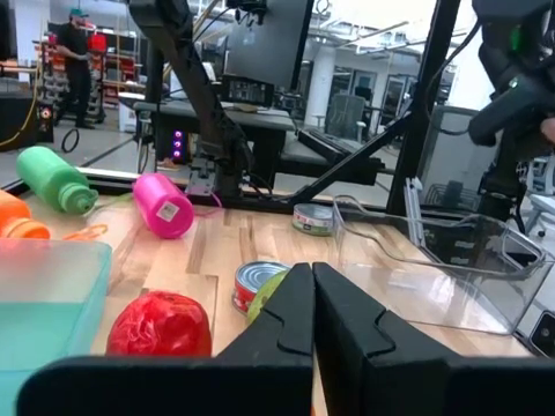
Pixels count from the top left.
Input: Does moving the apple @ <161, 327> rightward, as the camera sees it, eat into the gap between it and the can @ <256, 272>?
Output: yes
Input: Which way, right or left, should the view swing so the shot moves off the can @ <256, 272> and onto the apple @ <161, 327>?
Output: left
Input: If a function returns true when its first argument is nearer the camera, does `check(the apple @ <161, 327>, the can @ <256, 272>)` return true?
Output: yes
